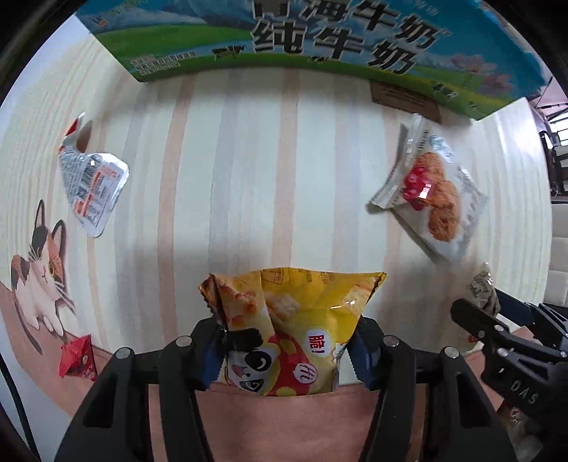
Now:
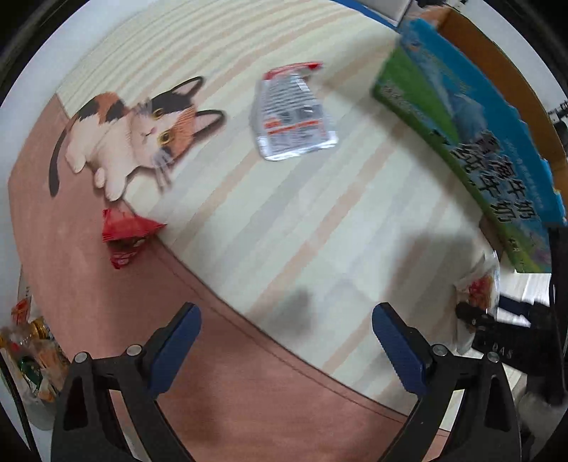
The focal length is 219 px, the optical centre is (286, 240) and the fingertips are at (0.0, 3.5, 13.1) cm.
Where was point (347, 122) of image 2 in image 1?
[132, 135]
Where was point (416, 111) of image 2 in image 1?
[180, 54]
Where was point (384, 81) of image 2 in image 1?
[131, 65]
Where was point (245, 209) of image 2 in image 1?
[108, 291]
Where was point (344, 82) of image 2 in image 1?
[117, 101]
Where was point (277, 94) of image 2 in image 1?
[66, 180]
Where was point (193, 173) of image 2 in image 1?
[76, 285]
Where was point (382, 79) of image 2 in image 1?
[127, 66]
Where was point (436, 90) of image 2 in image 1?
[161, 22]
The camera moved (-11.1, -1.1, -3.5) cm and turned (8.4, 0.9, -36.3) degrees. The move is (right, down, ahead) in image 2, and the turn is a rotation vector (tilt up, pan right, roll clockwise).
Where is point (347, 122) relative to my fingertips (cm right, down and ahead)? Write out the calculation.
Same point in image 1: (132, 135)
Lens distortion: too large to triangulate
Depth by eye: about 16.8 cm
Right of the camera: about 5.4 cm
Down from the camera: about -10.4 cm
Offset = (right, down, depth) - fingertips = (5.4, -10.4, 16.8) - (0.0, 3.5, 13.1) = (5.4, -13.9, 3.7) cm
Between the fingers? no
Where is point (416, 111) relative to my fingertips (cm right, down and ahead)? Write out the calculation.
Same point in image 1: (180, 54)
Lens distortion: too large to triangulate
Depth by eye: about 16.2 cm
Right of the camera: about 13.2 cm
Down from the camera: about -13.0 cm
Offset = (right, down, depth) - fingertips = (13.2, -13.0, 16.2) - (0.0, 3.5, 13.1) = (13.2, -16.5, 3.1) cm
Between the fingers? no
